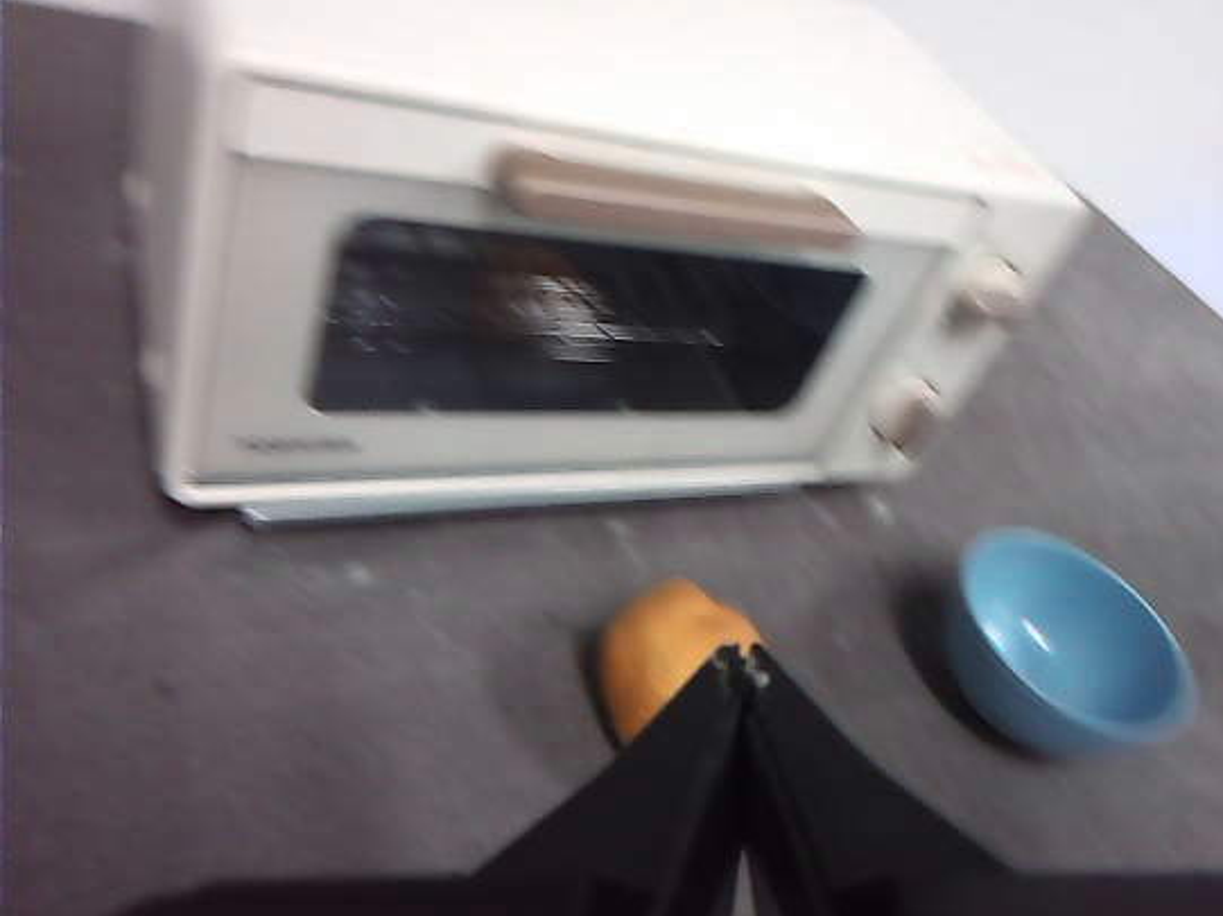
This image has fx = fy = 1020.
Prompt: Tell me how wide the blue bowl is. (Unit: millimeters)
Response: Approximately 114 millimetres.

